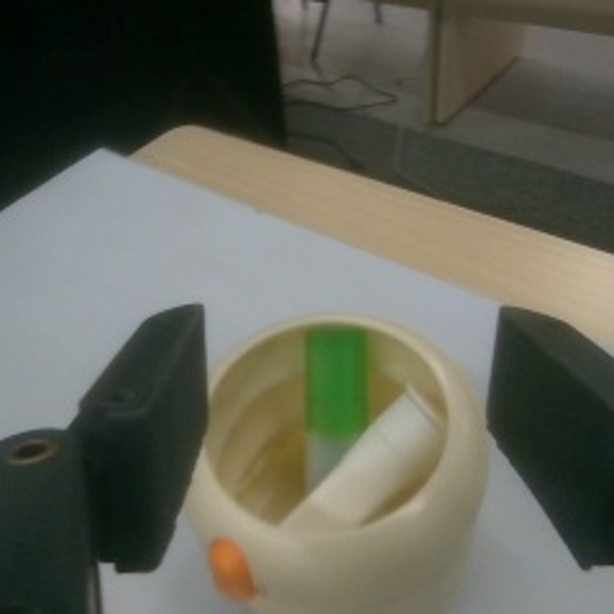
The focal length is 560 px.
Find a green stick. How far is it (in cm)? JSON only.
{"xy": [336, 385], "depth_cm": 20.3}
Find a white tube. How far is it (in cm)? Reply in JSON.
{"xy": [369, 472], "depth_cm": 18.4}
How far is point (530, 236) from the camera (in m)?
0.40
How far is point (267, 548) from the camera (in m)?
0.15
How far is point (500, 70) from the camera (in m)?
1.91
